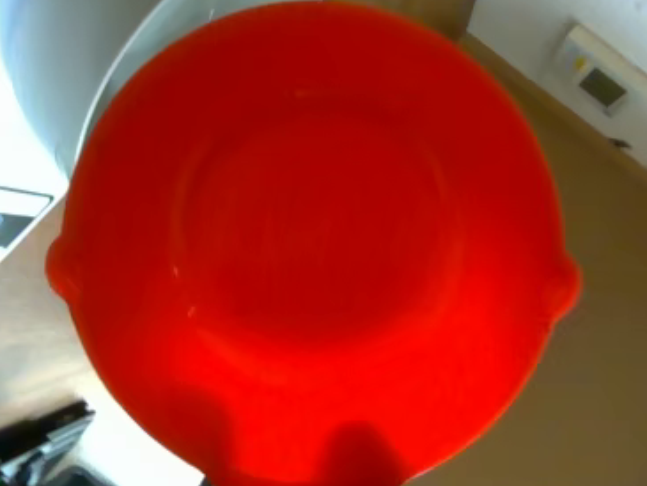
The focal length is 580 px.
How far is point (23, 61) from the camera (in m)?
0.173
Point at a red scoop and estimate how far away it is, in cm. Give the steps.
Position in the image: (312, 270)
Edges: (178, 44), (448, 456)
Apparent size = √((448 − 178)² + (456 − 44)²) = 493 px
Actual size ≈ 7.3 cm
Depth = focal length × actual size / apparent size = 580 × 7.3 / 493 = 8.6 cm
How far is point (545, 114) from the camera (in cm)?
95.7
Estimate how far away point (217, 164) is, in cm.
8.6
